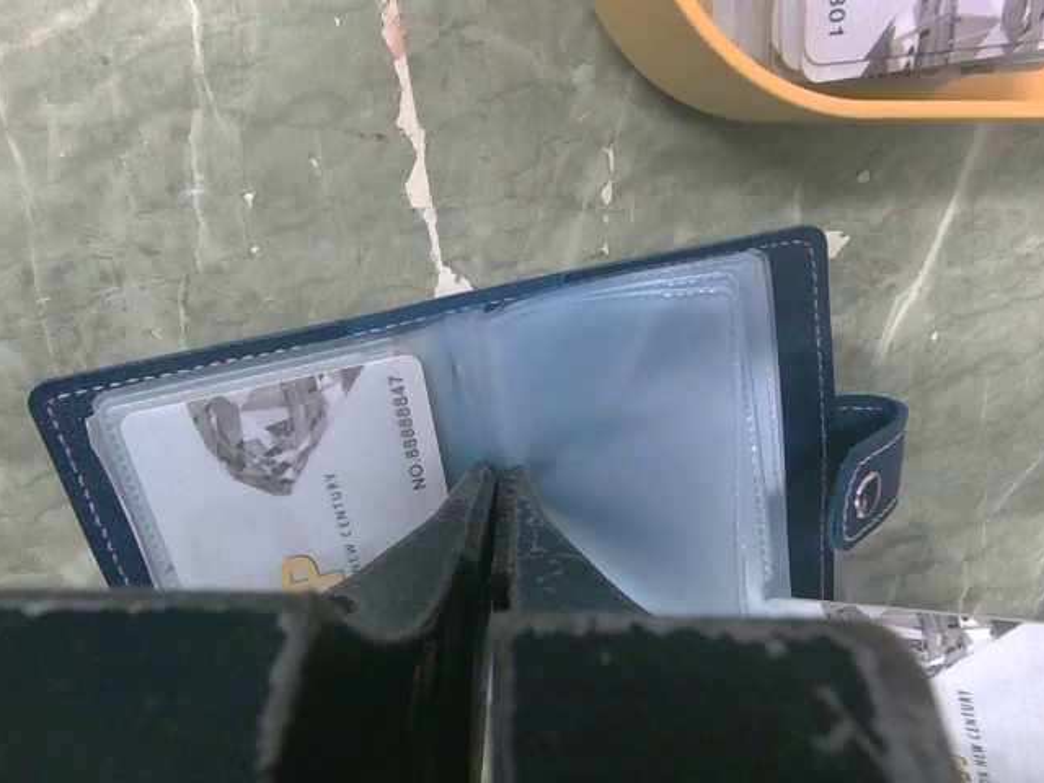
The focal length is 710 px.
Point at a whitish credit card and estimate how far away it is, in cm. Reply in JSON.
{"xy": [287, 468], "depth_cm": 14.0}
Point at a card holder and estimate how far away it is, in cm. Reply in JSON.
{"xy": [480, 338], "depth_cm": 14.1}
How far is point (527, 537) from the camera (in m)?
0.101
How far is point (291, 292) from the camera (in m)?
0.135
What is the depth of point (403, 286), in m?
0.139
